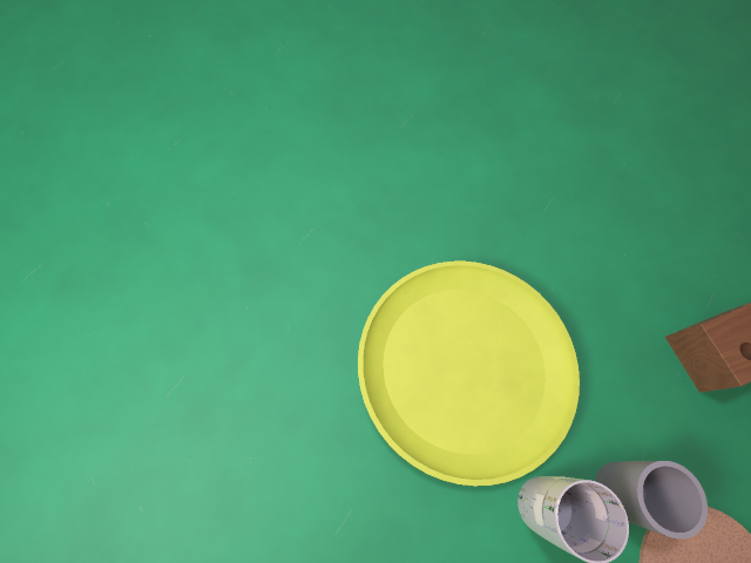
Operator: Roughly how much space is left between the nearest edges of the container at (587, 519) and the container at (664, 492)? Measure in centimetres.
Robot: 1.6 cm
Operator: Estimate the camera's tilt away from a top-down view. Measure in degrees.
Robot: 21°
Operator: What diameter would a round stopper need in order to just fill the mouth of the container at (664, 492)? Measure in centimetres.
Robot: 3.6 cm
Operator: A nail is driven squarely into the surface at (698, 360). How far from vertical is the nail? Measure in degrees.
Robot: 90°
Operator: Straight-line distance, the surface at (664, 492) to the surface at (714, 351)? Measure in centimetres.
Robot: 10.8 cm
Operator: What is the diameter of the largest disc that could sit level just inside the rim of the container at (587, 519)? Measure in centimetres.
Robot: 4.0 cm
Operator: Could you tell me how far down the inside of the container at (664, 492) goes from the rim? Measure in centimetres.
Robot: 5.1 cm
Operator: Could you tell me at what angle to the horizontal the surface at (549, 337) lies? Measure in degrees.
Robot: 37°
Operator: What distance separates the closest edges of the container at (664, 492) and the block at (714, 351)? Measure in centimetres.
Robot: 8.4 cm
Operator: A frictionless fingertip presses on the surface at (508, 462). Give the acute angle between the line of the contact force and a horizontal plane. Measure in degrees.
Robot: 50°
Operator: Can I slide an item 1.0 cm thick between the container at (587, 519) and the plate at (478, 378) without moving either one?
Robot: no
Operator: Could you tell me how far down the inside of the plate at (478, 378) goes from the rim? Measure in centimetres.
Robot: 1.4 cm
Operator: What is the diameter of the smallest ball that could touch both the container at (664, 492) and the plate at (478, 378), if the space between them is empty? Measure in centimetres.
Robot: 3.6 cm
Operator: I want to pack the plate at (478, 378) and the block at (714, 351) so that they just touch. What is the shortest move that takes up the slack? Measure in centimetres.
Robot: 8.9 cm
